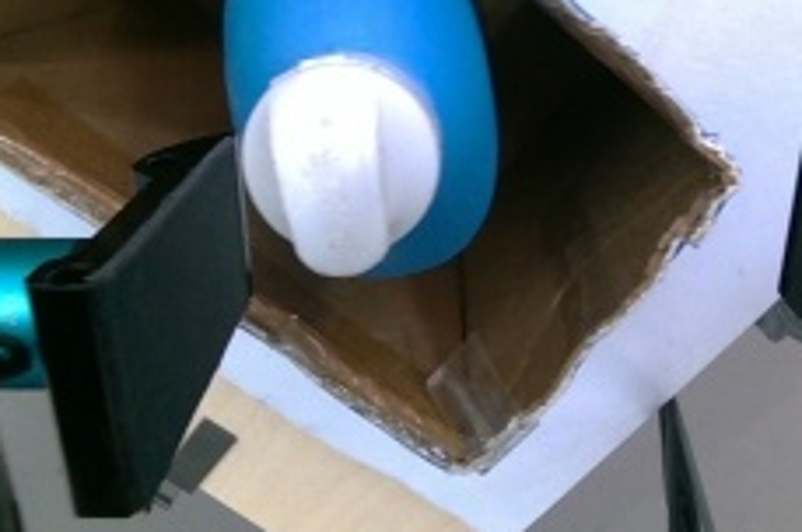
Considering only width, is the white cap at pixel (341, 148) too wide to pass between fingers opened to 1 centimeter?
yep
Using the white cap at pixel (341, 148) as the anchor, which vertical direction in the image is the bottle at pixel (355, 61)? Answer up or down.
up
